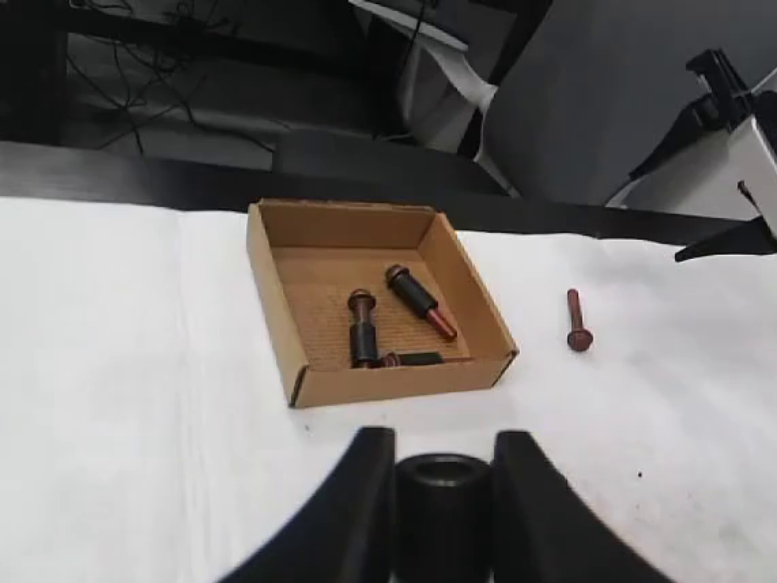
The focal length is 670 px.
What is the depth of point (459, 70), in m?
1.296
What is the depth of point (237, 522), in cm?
34.7
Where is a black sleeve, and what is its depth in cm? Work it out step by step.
Pixel: (438, 533)
Edges: (394, 553), (491, 554)
Size in pixels = √((491 - 394)² + (554 - 553)²) = 97 px
True size ≈ 1.6 cm
Depth = focal length · true size / size in pixels = 670 · 1.6 / 97 = 11.1 cm
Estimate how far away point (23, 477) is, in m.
0.328
